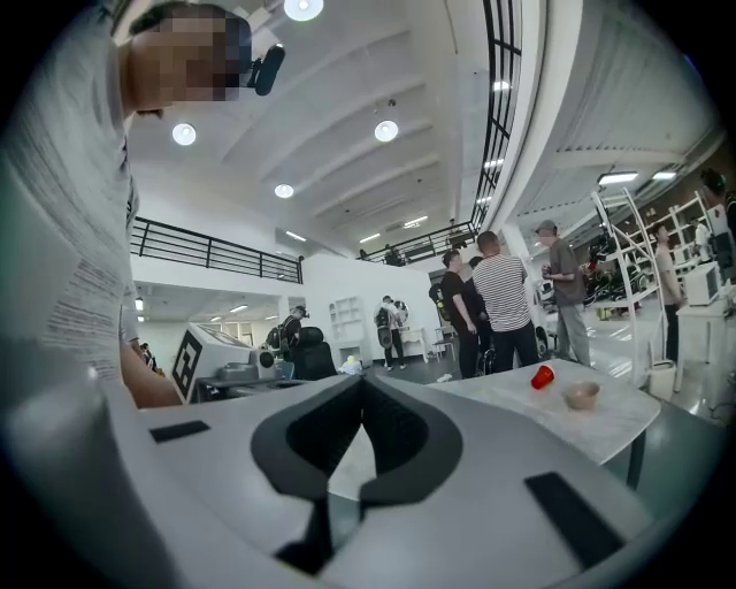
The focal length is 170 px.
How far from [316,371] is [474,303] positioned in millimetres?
2044

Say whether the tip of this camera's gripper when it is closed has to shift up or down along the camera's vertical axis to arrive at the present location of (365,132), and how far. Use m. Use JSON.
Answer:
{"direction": "up", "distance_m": 4.679}

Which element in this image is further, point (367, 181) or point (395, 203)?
point (395, 203)

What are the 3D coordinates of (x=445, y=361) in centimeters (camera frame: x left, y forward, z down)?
(-167.0, 327.0, 150.8)

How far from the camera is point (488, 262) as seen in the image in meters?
1.295

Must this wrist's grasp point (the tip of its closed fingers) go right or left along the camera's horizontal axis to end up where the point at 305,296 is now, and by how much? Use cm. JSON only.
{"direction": "left", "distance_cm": 202.1}

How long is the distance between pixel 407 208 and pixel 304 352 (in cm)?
806.9

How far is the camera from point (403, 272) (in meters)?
4.648

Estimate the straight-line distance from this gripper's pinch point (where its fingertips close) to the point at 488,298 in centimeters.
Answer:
162.5

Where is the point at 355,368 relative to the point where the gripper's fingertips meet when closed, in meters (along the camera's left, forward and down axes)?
(0.040, 0.687, 0.330)

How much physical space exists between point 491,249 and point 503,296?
1.368ft

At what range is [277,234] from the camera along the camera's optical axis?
6361 millimetres

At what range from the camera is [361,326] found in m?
4.697

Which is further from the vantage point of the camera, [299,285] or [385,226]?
[385,226]

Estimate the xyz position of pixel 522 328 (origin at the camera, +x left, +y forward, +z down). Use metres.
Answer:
(-1.284, 1.112, 0.318)

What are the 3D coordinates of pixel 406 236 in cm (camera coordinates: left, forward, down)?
(-216.6, 880.1, -281.3)

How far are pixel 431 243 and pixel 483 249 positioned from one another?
477.1 centimetres

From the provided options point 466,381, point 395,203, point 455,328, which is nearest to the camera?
point 466,381

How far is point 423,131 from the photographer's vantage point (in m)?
4.175

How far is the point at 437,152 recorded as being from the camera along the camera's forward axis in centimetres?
494.3

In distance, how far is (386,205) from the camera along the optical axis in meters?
7.387

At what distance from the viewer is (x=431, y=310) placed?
164.29 inches

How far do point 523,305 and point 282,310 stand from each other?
17.670ft

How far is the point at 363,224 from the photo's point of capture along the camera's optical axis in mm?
8387

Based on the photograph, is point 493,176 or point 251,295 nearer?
point 493,176

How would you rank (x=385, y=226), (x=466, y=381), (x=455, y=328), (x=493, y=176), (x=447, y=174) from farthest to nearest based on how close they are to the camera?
(x=385, y=226), (x=447, y=174), (x=493, y=176), (x=455, y=328), (x=466, y=381)

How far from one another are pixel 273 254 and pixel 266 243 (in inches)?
17.70
